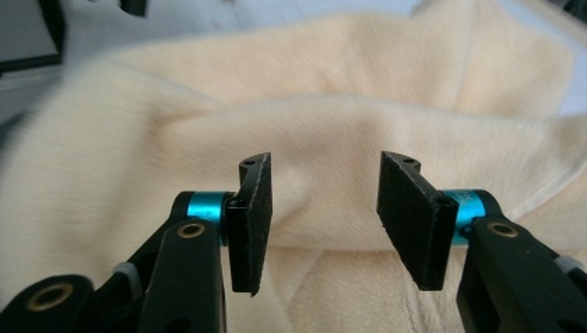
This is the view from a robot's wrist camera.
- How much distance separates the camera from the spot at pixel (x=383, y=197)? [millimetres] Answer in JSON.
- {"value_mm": 113}
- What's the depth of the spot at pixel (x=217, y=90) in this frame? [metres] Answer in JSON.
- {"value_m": 0.249}
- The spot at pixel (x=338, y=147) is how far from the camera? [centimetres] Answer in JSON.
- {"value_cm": 21.0}
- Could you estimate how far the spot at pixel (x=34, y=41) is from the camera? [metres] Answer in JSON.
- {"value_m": 1.230}
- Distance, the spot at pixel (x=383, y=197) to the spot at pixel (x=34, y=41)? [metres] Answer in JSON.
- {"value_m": 1.644}
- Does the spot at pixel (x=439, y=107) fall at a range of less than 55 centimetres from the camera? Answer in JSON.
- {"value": true}
